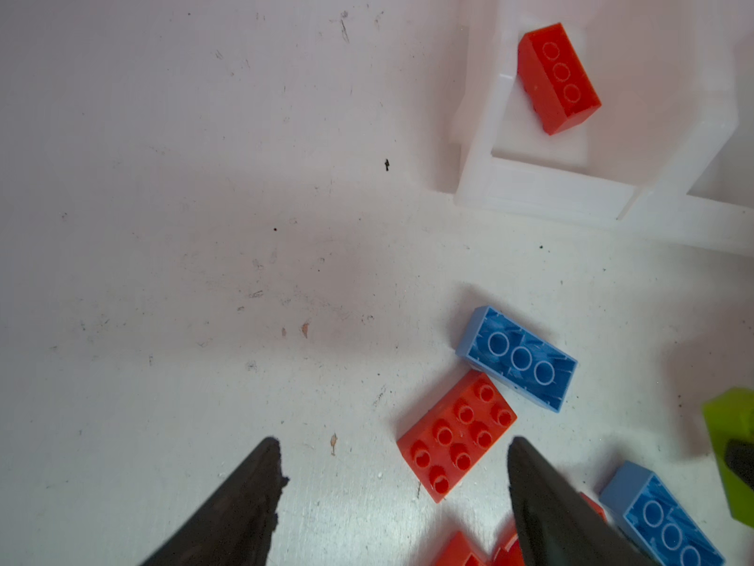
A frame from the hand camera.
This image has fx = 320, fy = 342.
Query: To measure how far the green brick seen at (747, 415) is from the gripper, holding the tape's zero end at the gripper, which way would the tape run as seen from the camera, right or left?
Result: right
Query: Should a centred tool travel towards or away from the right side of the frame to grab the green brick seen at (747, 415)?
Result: towards
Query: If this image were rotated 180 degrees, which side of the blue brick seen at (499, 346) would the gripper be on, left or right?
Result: right
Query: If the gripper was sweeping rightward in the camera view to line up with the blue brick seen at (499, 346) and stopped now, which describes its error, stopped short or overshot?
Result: stopped short
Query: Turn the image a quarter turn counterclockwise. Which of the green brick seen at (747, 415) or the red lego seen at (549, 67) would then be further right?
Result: the green brick
